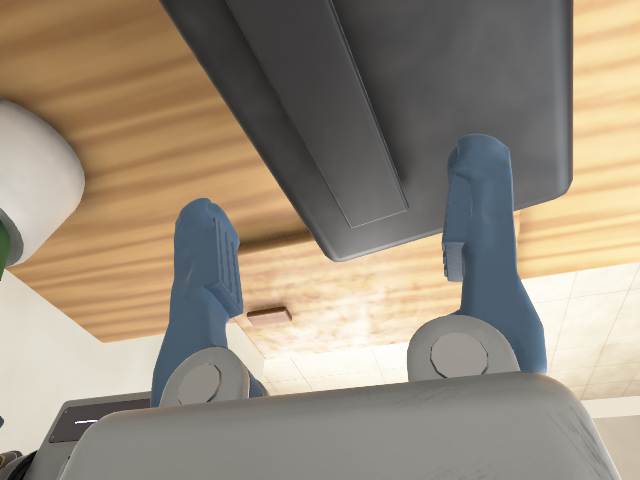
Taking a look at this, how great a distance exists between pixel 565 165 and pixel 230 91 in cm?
24.7

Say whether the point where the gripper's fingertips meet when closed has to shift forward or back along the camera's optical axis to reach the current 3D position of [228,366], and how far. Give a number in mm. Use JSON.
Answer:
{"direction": "back", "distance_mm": 48}

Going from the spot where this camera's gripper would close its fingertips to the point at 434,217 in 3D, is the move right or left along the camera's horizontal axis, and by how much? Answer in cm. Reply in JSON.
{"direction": "right", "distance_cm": 9.2}

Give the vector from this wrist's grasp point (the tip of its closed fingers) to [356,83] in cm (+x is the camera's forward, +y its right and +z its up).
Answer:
(9.3, 1.7, 7.7)

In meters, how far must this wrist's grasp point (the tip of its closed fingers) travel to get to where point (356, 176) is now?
0.14

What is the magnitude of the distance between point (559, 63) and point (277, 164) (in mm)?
193

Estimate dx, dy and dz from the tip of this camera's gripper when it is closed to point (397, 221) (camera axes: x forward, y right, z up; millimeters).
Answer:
(187, 62, 0)

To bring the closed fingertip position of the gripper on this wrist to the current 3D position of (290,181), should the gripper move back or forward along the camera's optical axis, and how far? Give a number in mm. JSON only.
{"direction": "forward", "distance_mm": 163}

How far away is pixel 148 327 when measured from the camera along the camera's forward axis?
30.73 inches

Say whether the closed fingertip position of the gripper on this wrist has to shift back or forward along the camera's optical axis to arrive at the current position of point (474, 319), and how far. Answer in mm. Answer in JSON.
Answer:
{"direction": "back", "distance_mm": 56}

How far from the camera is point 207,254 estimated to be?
10.5 cm

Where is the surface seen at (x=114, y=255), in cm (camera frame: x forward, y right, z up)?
(62.7, -35.5, -2.7)

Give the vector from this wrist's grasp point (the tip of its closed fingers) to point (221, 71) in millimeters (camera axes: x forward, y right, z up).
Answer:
(107, -66, 91)

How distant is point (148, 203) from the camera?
1.792 feet

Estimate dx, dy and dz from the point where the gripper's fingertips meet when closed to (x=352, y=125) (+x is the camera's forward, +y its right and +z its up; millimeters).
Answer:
(111, 17, 58)

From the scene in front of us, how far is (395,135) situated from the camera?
255 mm

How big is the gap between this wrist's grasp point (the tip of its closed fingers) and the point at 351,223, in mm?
169

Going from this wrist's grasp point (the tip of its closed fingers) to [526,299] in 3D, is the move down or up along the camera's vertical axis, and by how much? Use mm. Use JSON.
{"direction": "down", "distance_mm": 27}

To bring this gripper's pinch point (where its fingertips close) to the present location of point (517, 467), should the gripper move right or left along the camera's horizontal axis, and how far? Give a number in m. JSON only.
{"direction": "right", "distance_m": 0.016}

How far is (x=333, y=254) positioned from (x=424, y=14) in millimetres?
201
